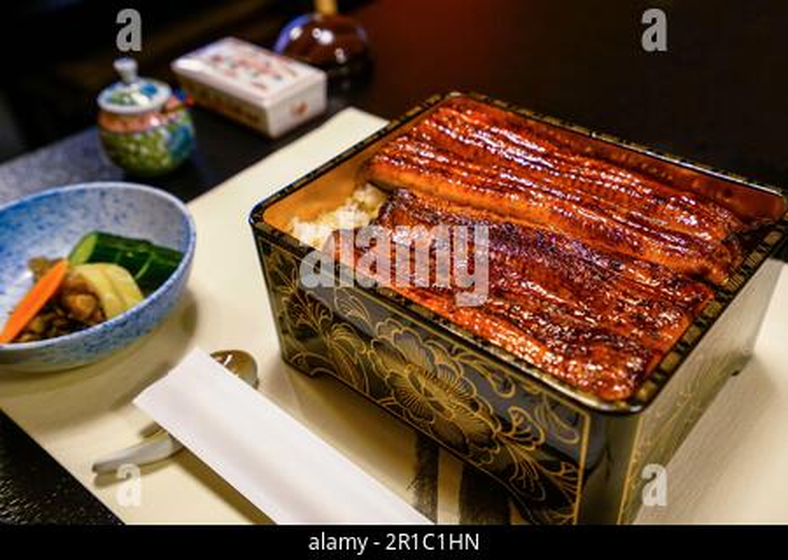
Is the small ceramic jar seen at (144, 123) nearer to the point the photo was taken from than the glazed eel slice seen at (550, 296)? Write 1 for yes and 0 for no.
0
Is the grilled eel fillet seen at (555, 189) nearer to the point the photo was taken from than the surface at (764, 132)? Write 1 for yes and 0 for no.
1
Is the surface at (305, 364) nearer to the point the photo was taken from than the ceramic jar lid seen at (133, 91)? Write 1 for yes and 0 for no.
1
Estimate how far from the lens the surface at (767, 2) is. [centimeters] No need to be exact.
Around 76 cm
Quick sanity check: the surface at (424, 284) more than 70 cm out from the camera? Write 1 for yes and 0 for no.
0
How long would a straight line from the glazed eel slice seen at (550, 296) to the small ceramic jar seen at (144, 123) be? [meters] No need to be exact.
Around 0.28 m
